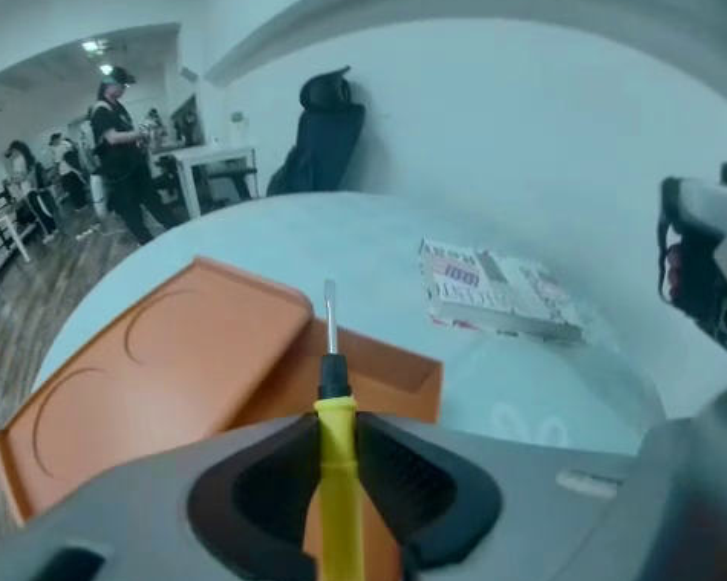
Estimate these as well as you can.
Comparing point x=469, y=375 with point x=495, y=138, the nearer to the camera is point x=469, y=375.
The range from the camera to point x=265, y=121 is 131.0 cm.
The camera sees point x=495, y=387 at a depth of 25.9 cm.
